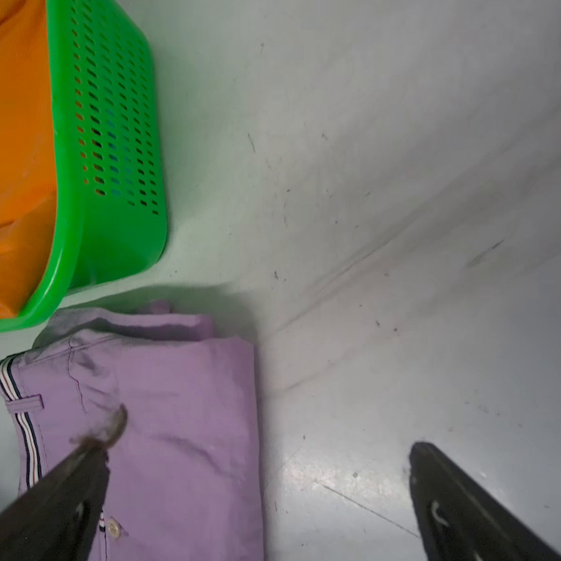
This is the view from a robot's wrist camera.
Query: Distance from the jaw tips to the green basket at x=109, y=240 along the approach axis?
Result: 13.1 centimeters
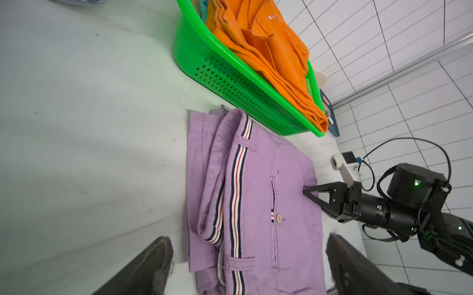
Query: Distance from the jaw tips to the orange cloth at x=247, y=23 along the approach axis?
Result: 27.3 centimeters
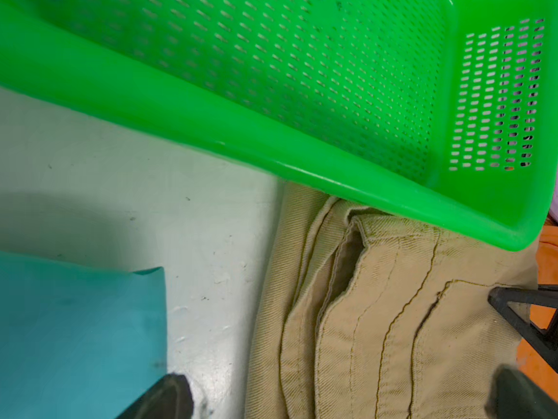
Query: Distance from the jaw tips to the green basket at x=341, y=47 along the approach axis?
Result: 20.4 centimeters
